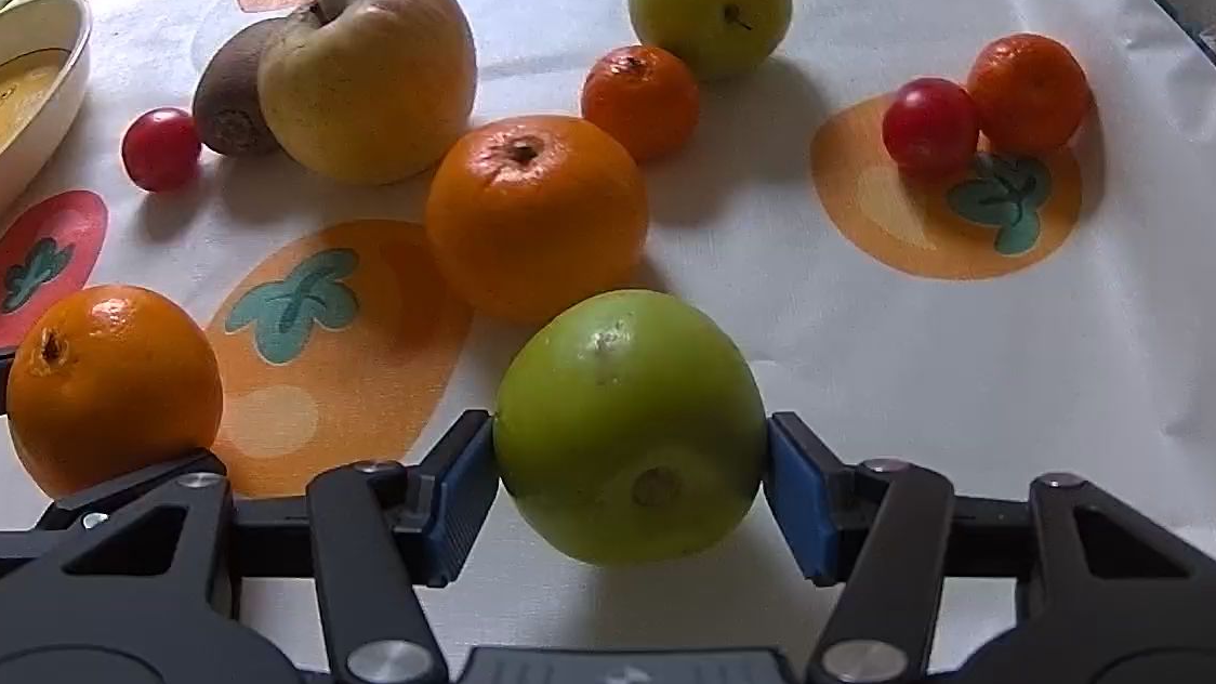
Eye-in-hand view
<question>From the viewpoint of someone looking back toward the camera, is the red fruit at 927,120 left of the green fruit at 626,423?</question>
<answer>yes</answer>
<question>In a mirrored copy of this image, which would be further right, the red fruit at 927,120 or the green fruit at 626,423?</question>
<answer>the green fruit</answer>
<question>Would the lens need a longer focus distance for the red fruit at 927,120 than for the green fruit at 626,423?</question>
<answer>yes</answer>
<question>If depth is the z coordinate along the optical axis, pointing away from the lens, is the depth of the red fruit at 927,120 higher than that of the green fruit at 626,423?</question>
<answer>yes</answer>
